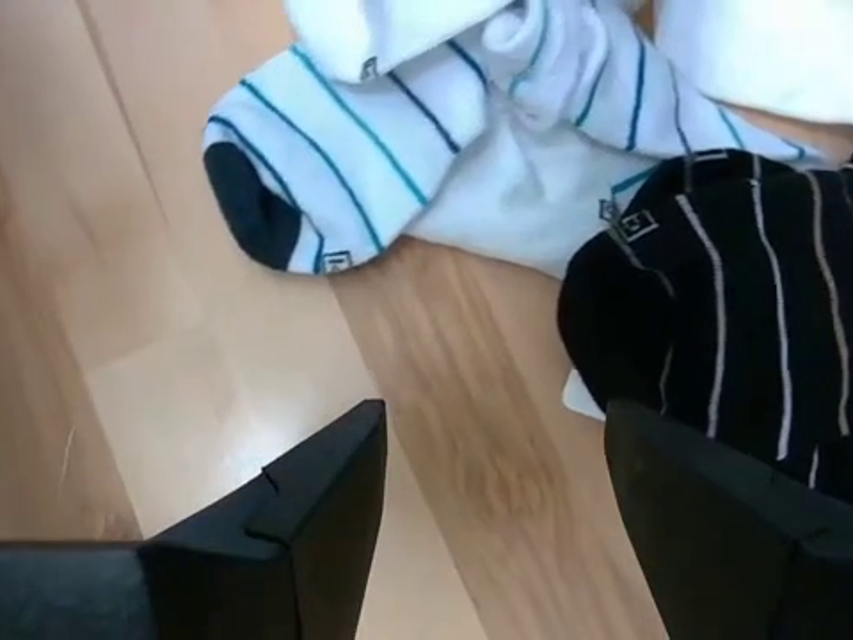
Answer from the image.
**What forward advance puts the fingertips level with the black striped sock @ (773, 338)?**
Roughly 2.2 in

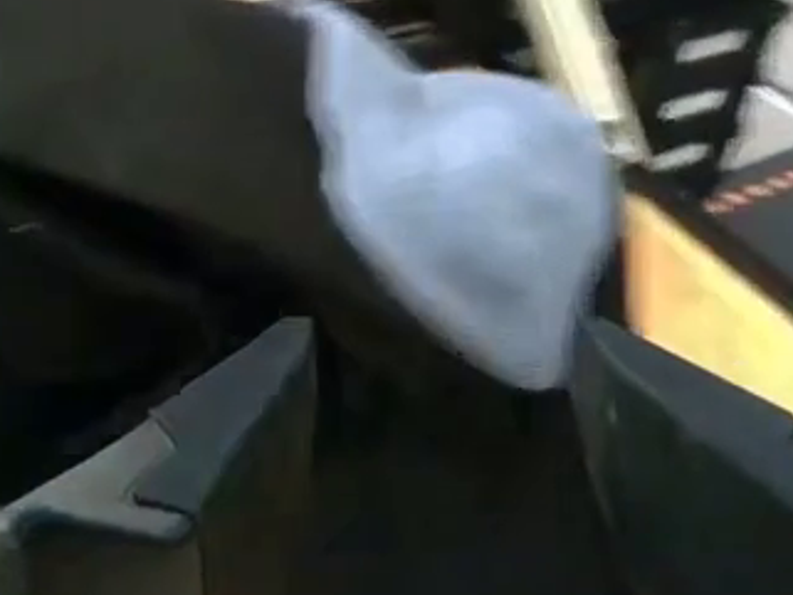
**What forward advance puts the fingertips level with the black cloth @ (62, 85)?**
Roughly 1.4 in

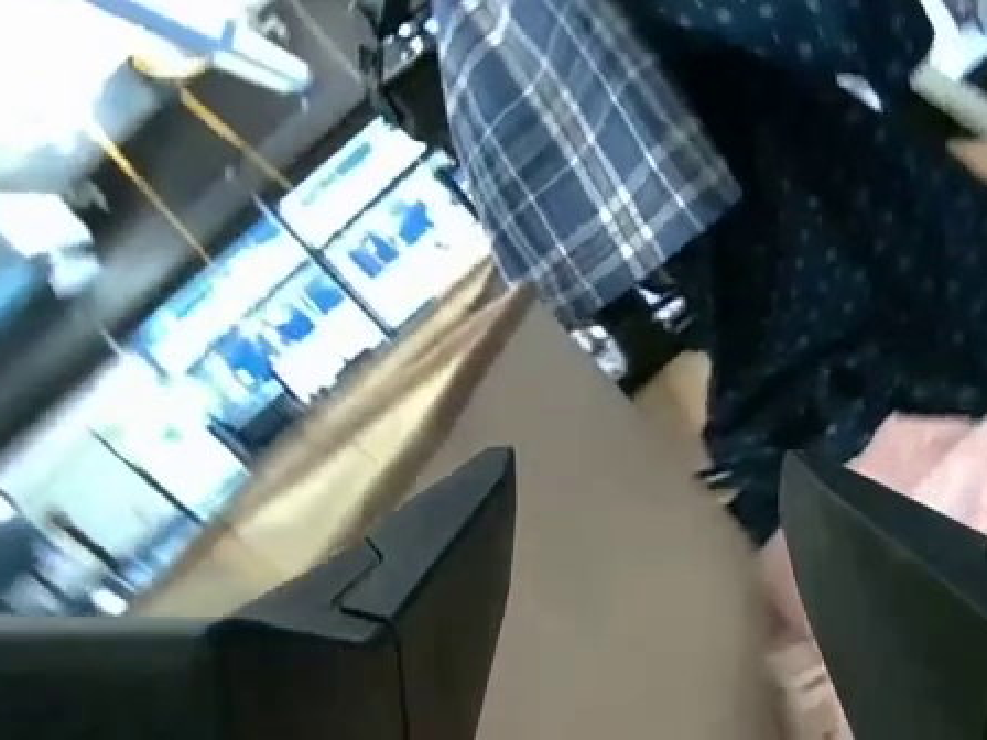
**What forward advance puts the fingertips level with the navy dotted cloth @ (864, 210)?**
Roughly 10.5 in

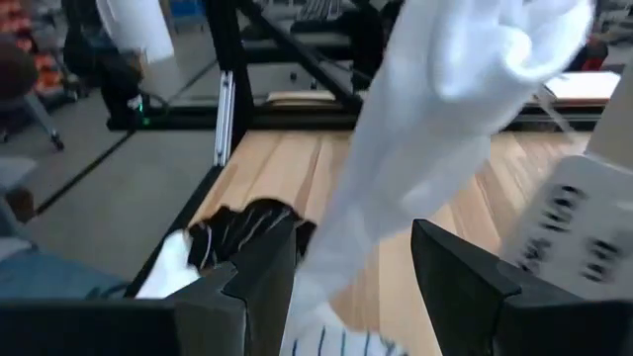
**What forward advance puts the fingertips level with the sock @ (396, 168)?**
Roughly 0.9 in

